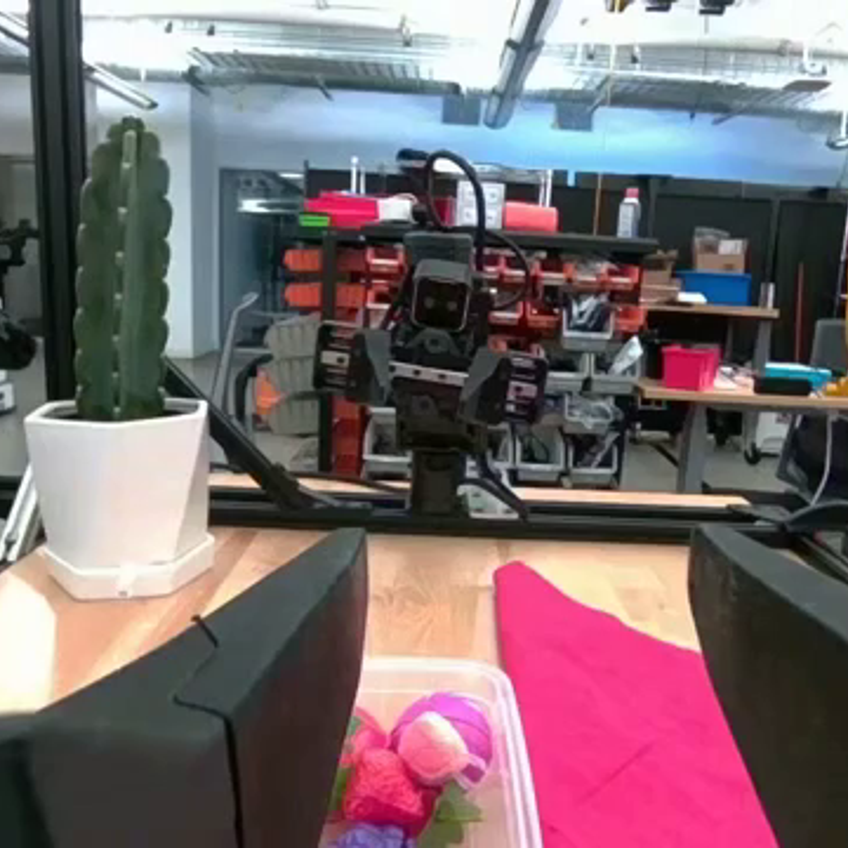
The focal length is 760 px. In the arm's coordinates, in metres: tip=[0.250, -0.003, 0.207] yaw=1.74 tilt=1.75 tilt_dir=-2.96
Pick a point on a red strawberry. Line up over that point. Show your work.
Red strawberry: pixel (389, 799)
Spot straight below the gripper: below the picture
Error right in the picture ≈ -0.029 m
Error up in the picture ≈ 0.178 m
Picture right, in the arm's axes = (cos(yaw), sin(yaw)) = (cos(1.74), sin(1.74)) = (-0.168, 0.986)
Picture up, in the arm's axes = (-sin(yaw), cos(yaw)) = (-0.986, -0.168)
Move = error right × picture right + error up × picture up = -0.029 × (-0.168, 0.986) + 0.178 × (-0.986, -0.168) = (-0.171, -0.058) m
Target = tip + move = (0.250, -0.003) + (-0.171, -0.058) = (0.079, -0.061) m
Distance to move = √((-0.171)² + (-0.058)²) = 0.181 m
Lined up before moving (within 0.02 m)? 0.181 ≥ 0.02, so no
